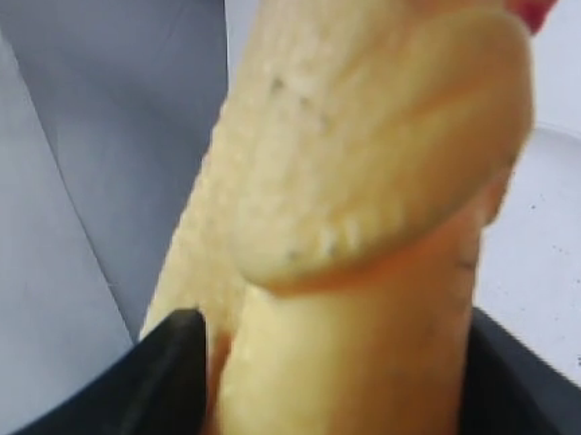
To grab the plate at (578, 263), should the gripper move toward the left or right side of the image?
Right.
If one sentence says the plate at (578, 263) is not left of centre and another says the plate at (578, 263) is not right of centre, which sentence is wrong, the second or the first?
The second.
